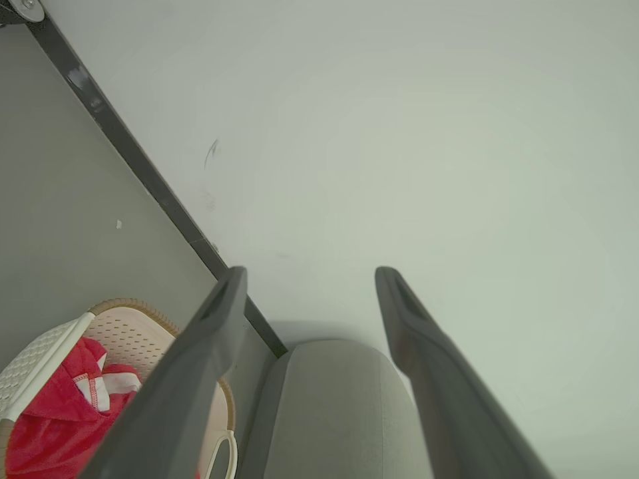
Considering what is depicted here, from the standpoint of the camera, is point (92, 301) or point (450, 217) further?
point (450, 217)

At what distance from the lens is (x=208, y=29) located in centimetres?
47.2

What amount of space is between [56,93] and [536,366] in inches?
45.26

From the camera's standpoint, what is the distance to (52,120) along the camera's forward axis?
50.6cm

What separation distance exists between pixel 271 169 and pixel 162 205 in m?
0.257

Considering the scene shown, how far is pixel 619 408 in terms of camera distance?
2.791 ft

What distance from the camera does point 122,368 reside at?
1.473 ft

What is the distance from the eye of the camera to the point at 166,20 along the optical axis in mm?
471

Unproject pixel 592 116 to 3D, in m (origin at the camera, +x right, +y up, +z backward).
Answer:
(0.405, 0.183, -0.468)

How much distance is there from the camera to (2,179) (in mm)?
421

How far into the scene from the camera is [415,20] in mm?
431

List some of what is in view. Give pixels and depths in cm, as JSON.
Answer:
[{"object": "basket", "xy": [12, 392], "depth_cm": 26.9}]

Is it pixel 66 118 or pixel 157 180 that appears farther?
pixel 157 180

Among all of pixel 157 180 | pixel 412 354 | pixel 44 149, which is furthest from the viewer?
pixel 157 180

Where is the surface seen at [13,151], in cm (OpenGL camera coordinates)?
(-43.4, 12.5, -44.2)

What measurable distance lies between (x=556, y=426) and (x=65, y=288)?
125.2cm

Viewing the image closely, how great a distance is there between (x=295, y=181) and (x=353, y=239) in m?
0.167

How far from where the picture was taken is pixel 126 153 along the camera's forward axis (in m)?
0.613
